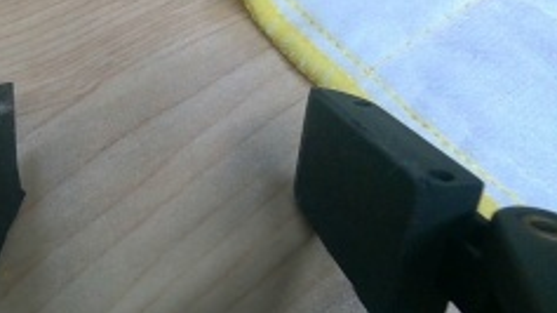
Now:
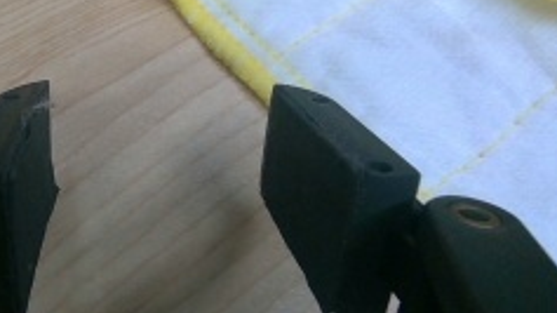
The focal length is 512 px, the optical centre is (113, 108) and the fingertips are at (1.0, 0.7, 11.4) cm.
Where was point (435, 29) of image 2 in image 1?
[548, 42]
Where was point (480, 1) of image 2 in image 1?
out of view
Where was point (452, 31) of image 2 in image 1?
out of view
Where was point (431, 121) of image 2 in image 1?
[548, 144]
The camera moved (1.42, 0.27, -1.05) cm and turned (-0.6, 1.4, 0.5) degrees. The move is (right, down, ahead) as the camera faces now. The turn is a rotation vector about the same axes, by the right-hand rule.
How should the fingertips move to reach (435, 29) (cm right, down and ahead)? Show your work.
In image 1: (548, 42)
Lens distortion: small
With the camera's turn undone = (548, 42) rotated by (0.6, -1.4, -0.5) degrees = (527, 34)
Parallax in x = 527 - 435 = 92 px
Pixels from centre = 527 - 113 = 414 px
Depth = (focal length * move right - pixels from centre * move ahead) / parallax = (512 * 1.42 - 414 * (-1.05)) / 92 = (727.04 - (-434.7)) / 92 = 1161.74 / 92 = 12.6 cm
Right of the camera = (x - centre x) * depth / focal length = (435 - 113) * 12.6 / 512 = 7.9 cm
Down from the camera = (y - centre y) * depth / focal length = (29 - 108) * 12.6 / 512 = -1.9 cm
From the fingertips = (right, down, depth) - fingertips = (7.9, -1.9, 12.6) - (1.0, 0.7, 11.4) = (6.9, -2.6, 1.2) cm
Between the fingers? no
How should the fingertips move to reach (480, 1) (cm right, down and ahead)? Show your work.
In image 1: out of view, so can't triangulate
Depth ≈ 12.9 cm
Right of the camera ≈ 9.4 cm
Down from the camera ≈ -2.7 cm
From the fingertips = (right, down, depth) - fingertips = (9.4, -2.7, 12.9) - (1.0, 0.7, 11.4) = (8.4, -3.4, 1.5) cm
Between the fingers? no
